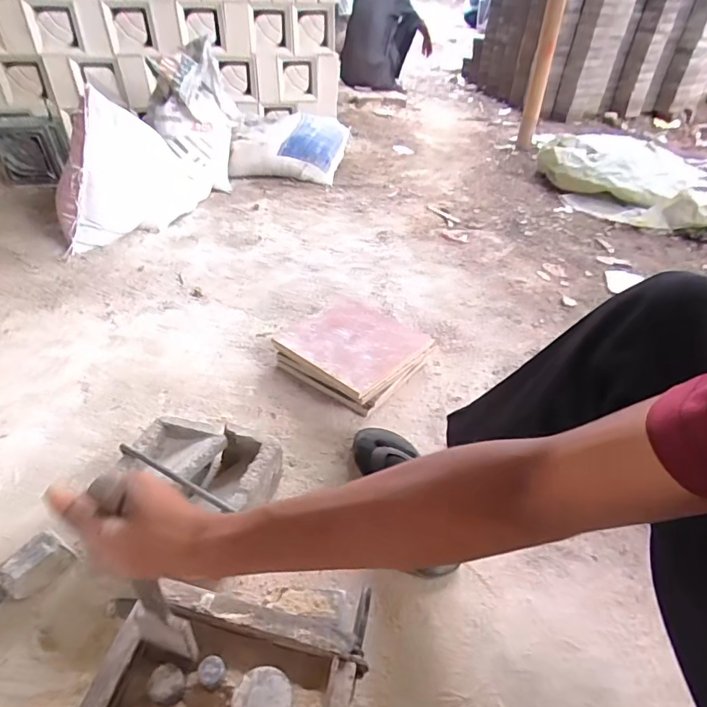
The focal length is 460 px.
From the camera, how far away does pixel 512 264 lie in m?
1.44

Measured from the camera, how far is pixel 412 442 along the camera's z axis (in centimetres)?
85.9

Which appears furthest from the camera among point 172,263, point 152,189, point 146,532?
point 152,189

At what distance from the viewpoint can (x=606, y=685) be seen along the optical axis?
582 mm

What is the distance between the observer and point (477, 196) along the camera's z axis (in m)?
1.84

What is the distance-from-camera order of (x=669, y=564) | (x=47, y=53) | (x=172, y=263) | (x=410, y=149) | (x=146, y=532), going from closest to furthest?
(x=146, y=532) → (x=669, y=564) → (x=172, y=263) → (x=47, y=53) → (x=410, y=149)

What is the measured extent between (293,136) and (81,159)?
0.72 meters

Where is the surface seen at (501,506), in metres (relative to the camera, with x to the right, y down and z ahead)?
(0.105, 0.108, 0.325)

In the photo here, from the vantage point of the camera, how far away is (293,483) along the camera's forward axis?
0.78 m

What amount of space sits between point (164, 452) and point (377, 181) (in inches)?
58.40

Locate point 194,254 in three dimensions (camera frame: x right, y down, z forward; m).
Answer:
(-0.454, -0.283, 1.308)

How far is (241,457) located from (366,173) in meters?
1.50

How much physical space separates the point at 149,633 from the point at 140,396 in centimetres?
50.9

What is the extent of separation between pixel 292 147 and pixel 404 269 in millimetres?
712

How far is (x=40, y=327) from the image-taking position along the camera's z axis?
3.286 feet

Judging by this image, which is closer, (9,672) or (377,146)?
(9,672)

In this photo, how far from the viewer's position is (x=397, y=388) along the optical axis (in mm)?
969

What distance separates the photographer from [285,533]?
1.123ft

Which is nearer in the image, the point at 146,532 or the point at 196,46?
the point at 146,532

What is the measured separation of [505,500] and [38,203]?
172.8cm

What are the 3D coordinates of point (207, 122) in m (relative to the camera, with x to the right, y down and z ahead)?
(-0.504, -0.795, 1.579)

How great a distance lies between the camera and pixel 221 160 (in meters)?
1.65
